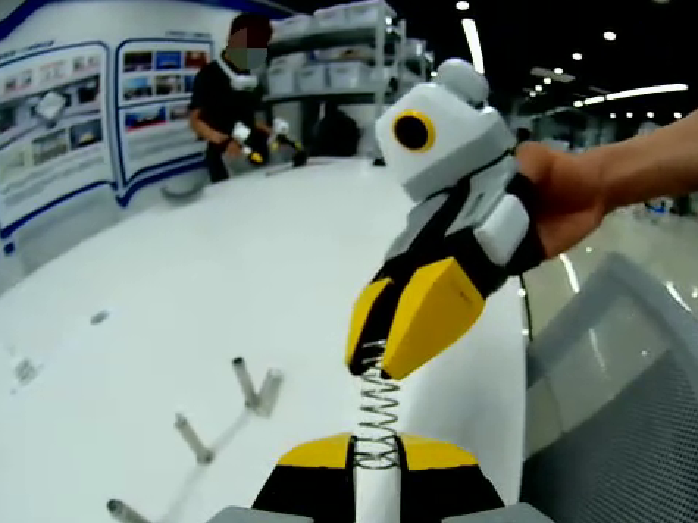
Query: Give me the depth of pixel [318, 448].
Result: Pixel [318, 448] lies at roughly 8.5 cm from the camera.
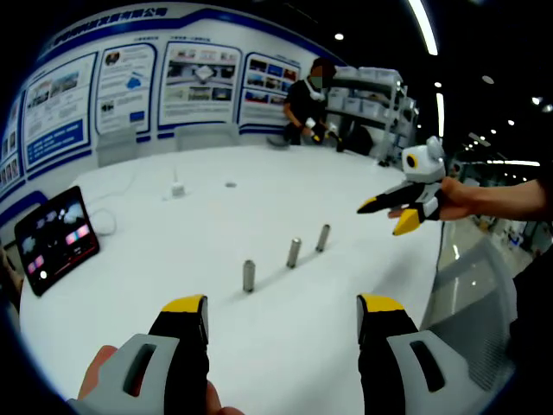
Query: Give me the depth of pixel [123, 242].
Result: Pixel [123, 242] lies at roughly 26.3 cm from the camera.
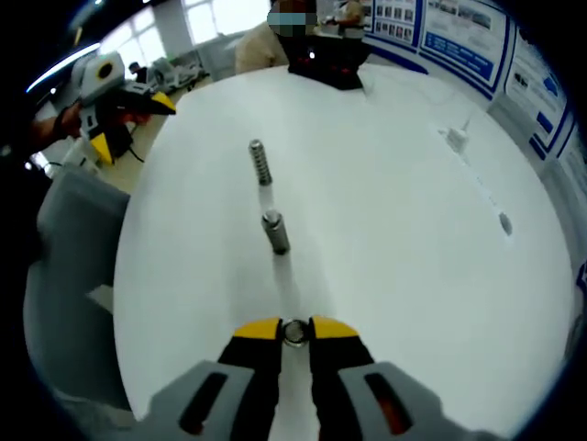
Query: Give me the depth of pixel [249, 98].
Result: Pixel [249, 98] lies at roughly 34.8 cm from the camera.
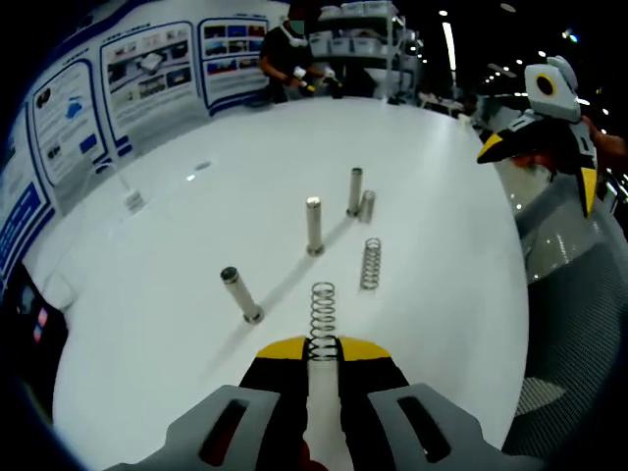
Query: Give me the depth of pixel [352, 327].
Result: Pixel [352, 327] lies at roughly 14.8 cm from the camera.
